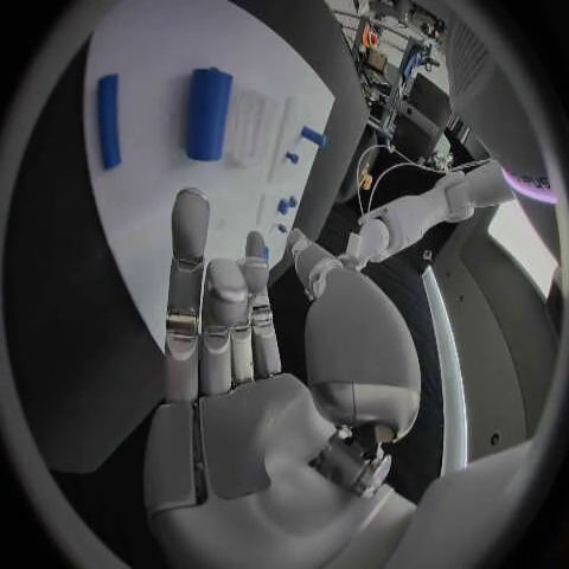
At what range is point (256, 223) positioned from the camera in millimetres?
275

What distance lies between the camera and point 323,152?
0.34 m

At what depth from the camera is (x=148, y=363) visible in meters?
0.20

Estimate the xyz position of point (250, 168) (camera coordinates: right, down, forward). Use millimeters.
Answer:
(-38, -123, 189)

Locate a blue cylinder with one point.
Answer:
(208, 113)

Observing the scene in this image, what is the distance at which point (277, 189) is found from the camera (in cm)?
26.9

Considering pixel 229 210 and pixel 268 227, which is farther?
pixel 268 227

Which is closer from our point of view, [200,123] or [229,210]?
[200,123]

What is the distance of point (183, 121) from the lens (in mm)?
92

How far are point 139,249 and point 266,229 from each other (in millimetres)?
235

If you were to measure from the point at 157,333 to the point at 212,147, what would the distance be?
0.20 m

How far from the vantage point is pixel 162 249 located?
14.0 centimetres

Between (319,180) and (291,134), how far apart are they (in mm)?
249

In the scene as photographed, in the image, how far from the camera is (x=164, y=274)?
0.501ft

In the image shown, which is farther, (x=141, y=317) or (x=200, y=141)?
(x=141, y=317)

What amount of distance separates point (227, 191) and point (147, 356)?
239mm

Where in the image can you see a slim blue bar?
(108,103)

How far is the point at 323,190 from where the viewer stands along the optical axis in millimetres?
501

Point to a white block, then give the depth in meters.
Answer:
(250, 122), 0.144 meters

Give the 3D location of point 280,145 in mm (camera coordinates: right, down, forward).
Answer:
(1, -164, 202)
